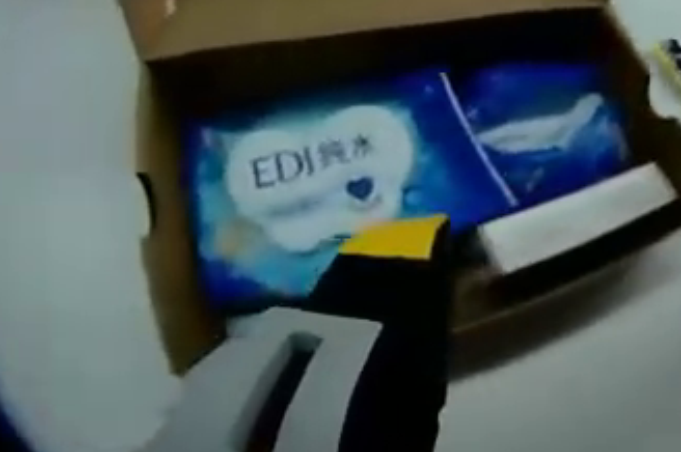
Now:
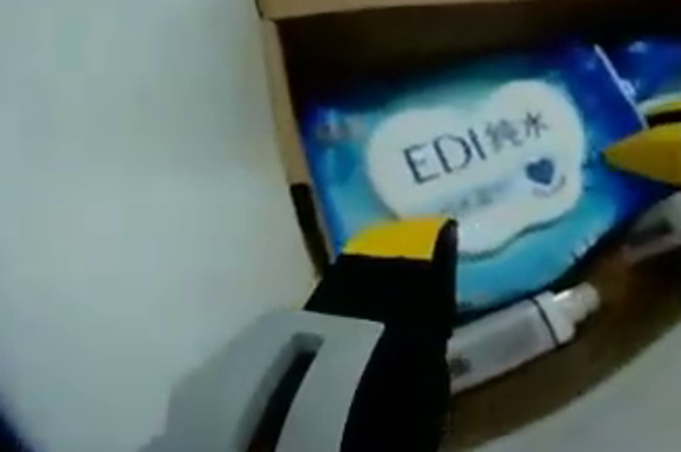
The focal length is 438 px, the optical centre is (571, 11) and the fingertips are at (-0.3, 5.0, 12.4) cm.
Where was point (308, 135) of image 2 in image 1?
[187, 148]
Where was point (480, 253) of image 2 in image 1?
[303, 253]
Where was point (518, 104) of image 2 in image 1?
[353, 126]
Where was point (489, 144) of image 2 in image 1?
[319, 160]
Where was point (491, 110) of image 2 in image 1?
[327, 131]
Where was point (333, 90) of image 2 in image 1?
[210, 111]
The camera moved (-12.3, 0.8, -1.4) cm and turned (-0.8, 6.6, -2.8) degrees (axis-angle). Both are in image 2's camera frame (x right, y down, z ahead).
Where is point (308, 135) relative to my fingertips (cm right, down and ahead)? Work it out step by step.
Match in image 1: (187, 148)
Lens distortion: too large to triangulate
Depth by eye ≈ 15.8 cm
Right of the camera ≈ -11.3 cm
Down from the camera ≈ 5.3 cm
From the fingertips = (right, down, depth) − fingertips = (-11.3, 5.3, 15.8) − (-0.3, 5.0, 12.4) = (-11.0, 0.3, 3.4) cm
Is that point where the fingertips would close? no
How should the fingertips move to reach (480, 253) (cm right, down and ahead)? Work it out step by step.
Match in image 1: (303, 253)
Lens distortion: too large to triangulate
Depth by eye ≈ 16.2 cm
Right of the camera ≈ -3.9 cm
Down from the camera ≈ 10.3 cm
From the fingertips = (right, down, depth) − fingertips = (-3.9, 10.3, 16.2) − (-0.3, 5.0, 12.4) = (-3.6, 5.3, 3.8) cm
Is that point where the fingertips would close? no
